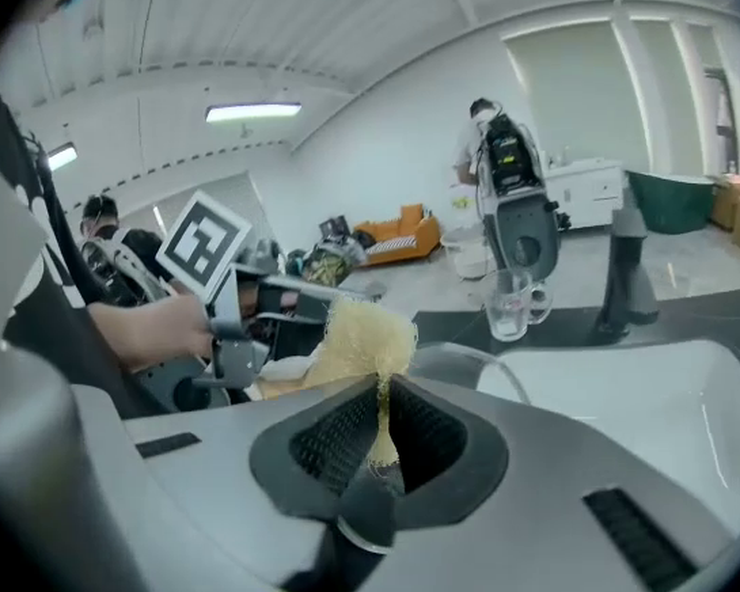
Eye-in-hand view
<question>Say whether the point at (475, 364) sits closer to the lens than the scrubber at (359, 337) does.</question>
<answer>No</answer>
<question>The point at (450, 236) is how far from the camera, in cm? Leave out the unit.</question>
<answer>191.2</answer>
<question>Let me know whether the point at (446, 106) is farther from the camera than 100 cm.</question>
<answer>Yes</answer>
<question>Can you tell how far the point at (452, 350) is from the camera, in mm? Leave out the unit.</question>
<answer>335</answer>
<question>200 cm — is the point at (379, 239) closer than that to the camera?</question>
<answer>No</answer>
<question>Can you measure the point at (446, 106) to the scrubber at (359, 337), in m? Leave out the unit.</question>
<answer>3.100</answer>
